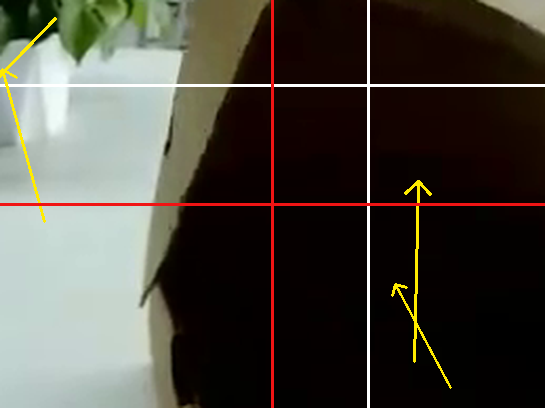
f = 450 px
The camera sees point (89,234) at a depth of thirteen inches.
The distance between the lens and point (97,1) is sixteen inches.
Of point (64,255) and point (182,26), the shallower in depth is point (64,255).
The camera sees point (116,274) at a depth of twelve inches.
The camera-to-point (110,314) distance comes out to ten inches.
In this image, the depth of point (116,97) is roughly twenty-five inches.
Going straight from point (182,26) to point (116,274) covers one hundred seventeen inches.
